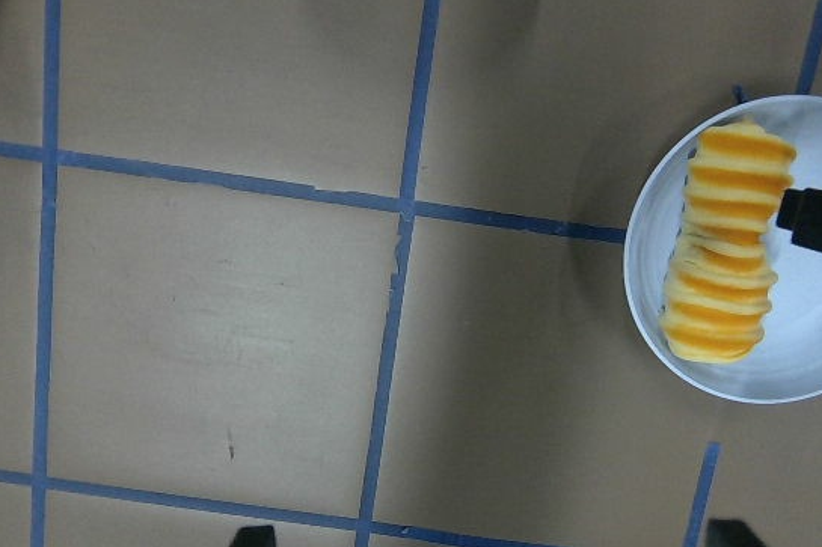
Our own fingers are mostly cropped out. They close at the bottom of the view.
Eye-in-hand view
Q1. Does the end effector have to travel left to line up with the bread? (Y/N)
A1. N.

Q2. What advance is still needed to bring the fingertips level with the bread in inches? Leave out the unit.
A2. 10.6

